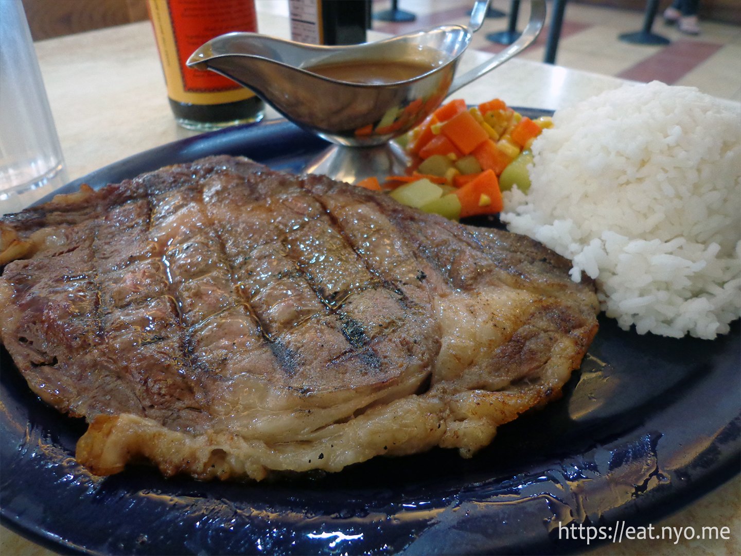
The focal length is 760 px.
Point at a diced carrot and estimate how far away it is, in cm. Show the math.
Pixel: (464, 132)
Edges: (447, 121), (481, 143)
Apparent size = sqrt((481 - 447)^2 + (143 - 121)^2) = 40 px
Actual size ≈ 1.8 cm
Distance = focal length * actual size / apparent size = 760 * 1.8 / 40 = 34.2 cm
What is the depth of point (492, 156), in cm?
34.3
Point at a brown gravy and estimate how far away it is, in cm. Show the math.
Pixel: (373, 71)
Edges: (307, 70), (434, 67)
Apparent size = sqrt((434 - 307)^2 + (70 - 67)^2) = 127 px
Actual size ≈ 5.7 cm
Distance = focal length * actual size / apparent size = 760 * 5.7 / 127 = 34.1 cm
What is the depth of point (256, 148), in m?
0.362
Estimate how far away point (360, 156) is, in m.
0.343
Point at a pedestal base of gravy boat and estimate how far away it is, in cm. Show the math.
Pixel: (359, 162)
Edges: (304, 168), (407, 159)
Apparent size = sqrt((407 - 304)^2 + (168 - 159)^2) = 103 px
Actual size ≈ 4.7 cm
Distance = focal length * actual size / apparent size = 760 * 4.7 / 103 = 34.7 cm
